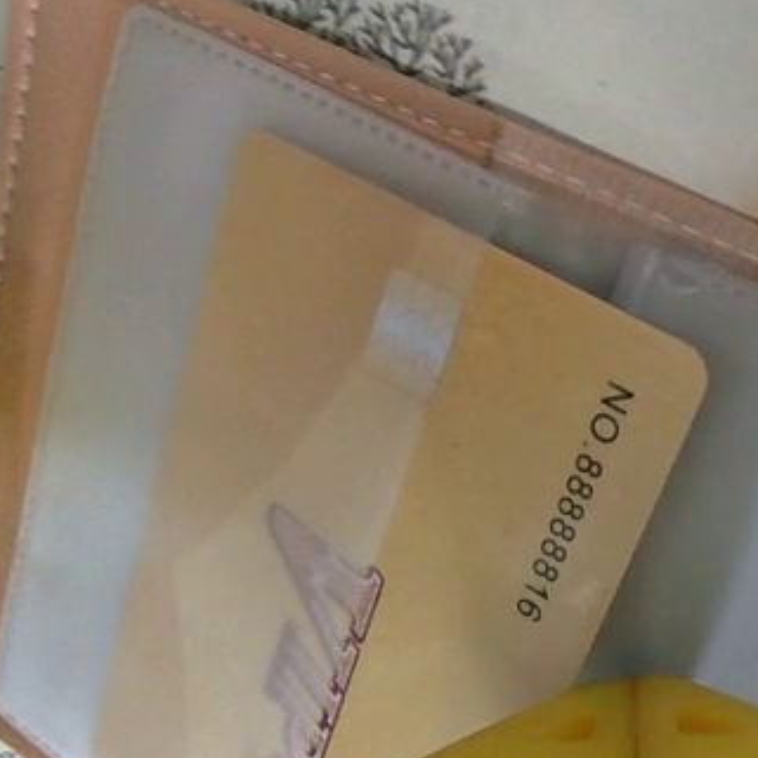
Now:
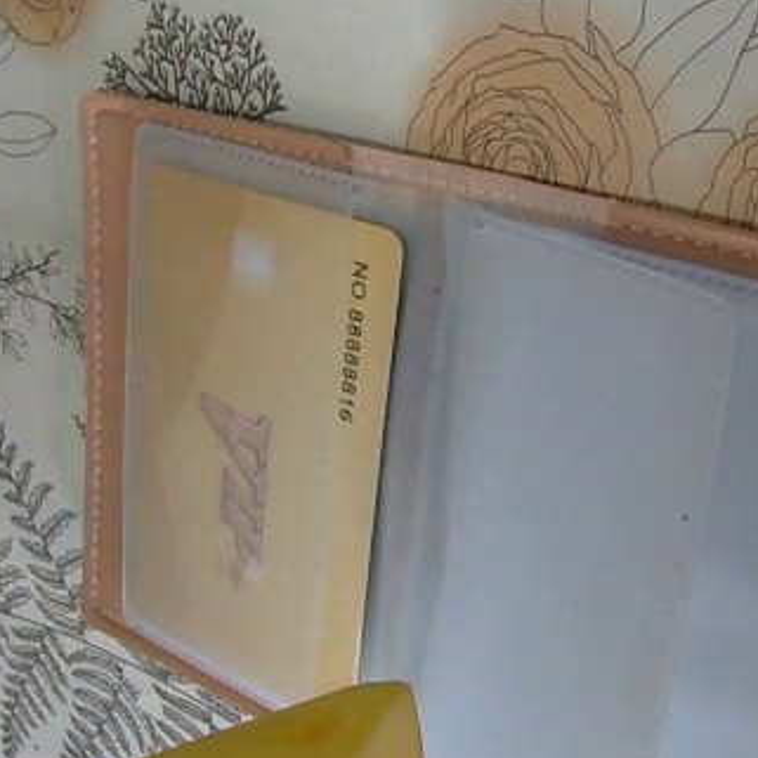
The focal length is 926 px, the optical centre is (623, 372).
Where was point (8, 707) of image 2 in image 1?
out of view
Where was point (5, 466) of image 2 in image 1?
out of view
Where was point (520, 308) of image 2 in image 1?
out of view
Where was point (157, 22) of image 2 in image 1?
out of view
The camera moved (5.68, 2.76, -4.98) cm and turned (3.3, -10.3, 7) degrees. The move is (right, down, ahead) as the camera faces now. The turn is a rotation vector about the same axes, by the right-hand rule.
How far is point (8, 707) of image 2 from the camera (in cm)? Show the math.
Same point in image 1: out of view, so can't triangulate
Depth by eye ≈ 21.2 cm
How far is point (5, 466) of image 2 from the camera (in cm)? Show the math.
Same point in image 1: out of view, so can't triangulate
Depth by eye ≈ 19.5 cm
